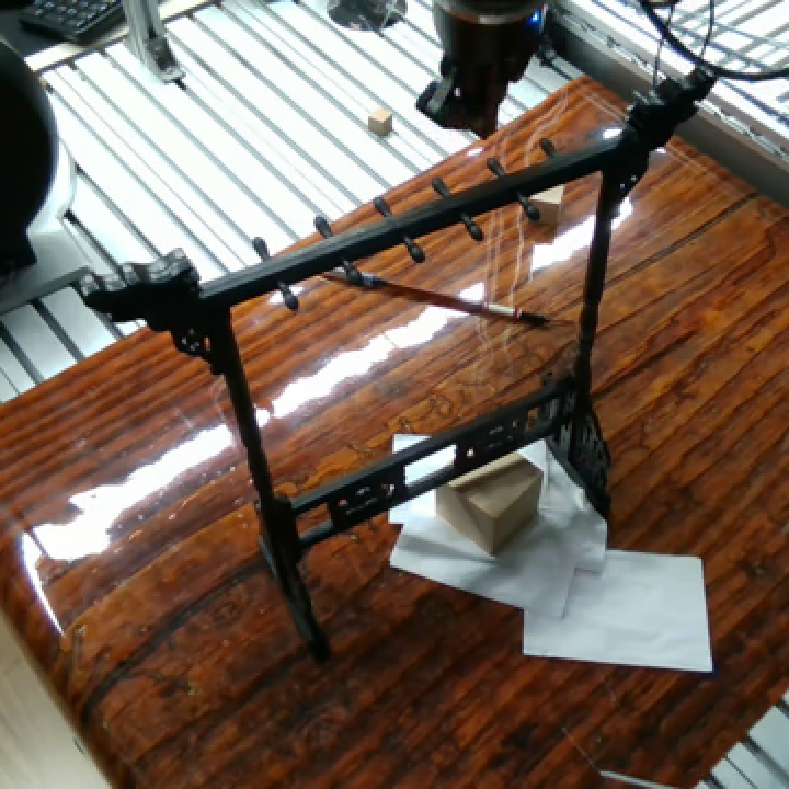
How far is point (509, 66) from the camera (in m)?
0.718
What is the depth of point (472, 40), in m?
0.649
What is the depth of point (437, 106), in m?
0.697
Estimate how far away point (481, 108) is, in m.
0.745
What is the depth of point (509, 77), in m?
0.731
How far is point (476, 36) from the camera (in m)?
0.644
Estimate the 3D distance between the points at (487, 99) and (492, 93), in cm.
0.6
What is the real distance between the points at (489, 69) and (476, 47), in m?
0.040
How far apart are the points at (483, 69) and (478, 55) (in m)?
0.035
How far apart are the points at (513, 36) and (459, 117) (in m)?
0.084
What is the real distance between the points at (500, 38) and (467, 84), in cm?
5.7
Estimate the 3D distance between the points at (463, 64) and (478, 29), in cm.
4.0
